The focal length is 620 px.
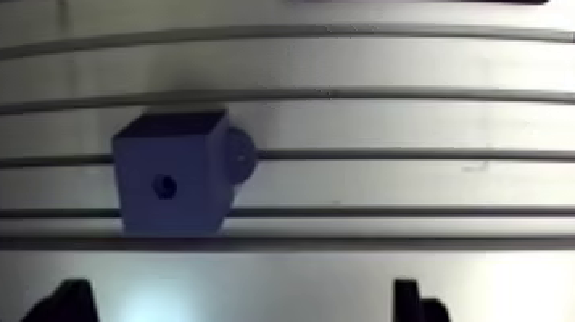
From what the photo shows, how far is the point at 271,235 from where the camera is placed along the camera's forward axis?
1.717 ft

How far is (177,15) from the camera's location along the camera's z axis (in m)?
0.474

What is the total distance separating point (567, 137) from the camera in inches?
18.53

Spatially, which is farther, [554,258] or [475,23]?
[554,258]

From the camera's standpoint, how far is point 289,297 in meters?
0.525

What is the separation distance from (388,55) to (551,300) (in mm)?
261

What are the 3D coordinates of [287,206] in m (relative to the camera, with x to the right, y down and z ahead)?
(0.000, 0.038, 0.514)

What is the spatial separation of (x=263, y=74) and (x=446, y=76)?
14.3 centimetres

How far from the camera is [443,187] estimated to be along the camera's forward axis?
49.6 centimetres

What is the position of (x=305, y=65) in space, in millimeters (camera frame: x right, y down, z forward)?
(13, -74, 477)

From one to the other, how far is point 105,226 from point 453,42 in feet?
1.103

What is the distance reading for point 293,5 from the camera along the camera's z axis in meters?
0.463

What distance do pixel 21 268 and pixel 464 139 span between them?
0.417 metres

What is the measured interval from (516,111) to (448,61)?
0.069 metres

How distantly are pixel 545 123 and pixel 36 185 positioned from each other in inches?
17.54

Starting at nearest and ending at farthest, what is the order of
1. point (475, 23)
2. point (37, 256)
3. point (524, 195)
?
point (475, 23) < point (524, 195) < point (37, 256)

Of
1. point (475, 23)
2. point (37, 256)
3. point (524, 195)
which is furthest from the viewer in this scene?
point (37, 256)

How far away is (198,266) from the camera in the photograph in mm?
524

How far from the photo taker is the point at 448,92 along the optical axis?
0.477 m

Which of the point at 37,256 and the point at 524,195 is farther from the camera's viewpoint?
the point at 37,256

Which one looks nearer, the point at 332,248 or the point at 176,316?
the point at 332,248

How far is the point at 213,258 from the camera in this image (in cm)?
52.0

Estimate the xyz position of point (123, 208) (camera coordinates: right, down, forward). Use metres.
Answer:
(-0.123, 0.034, 0.451)
